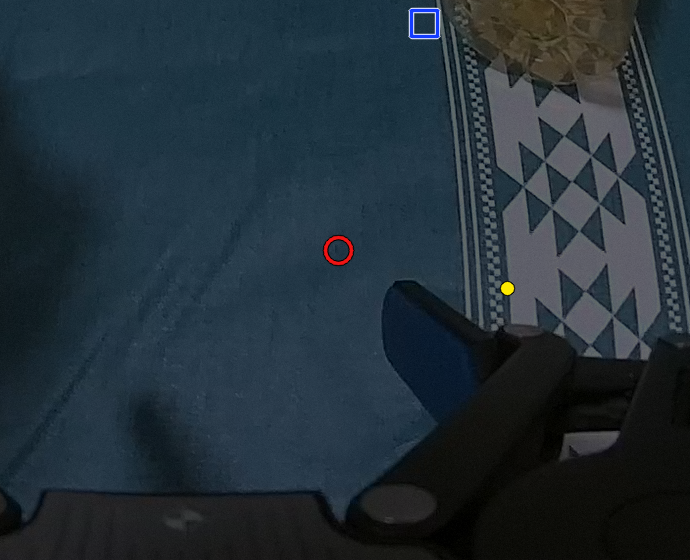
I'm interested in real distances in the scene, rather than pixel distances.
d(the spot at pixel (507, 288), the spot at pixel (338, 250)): 2 inches.
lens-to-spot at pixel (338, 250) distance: 9 inches.
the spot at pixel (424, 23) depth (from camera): 9 inches.
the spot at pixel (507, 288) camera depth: 8 inches.
